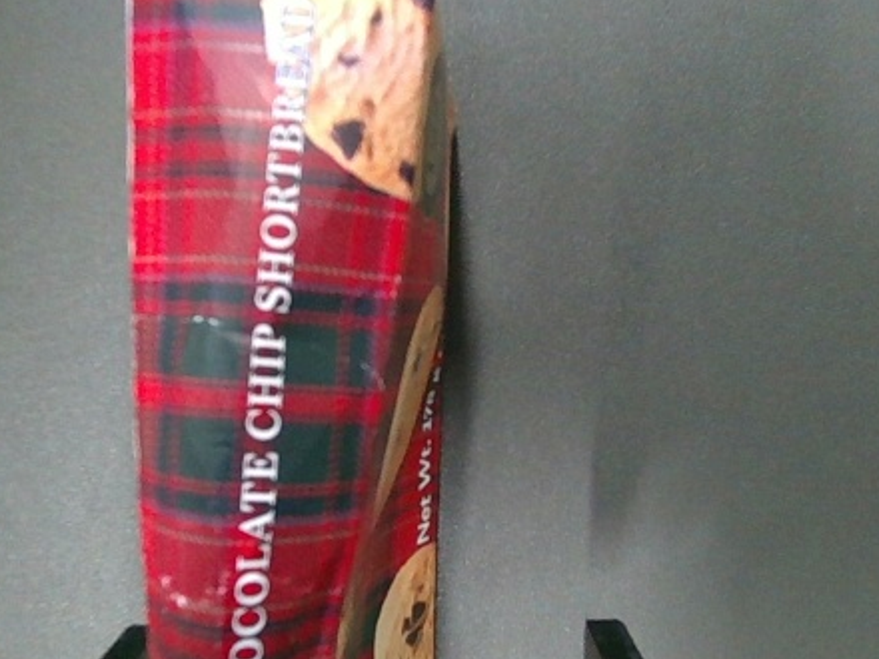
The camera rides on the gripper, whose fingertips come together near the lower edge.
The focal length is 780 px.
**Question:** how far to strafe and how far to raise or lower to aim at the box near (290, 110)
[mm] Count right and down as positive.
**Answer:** -5, -95

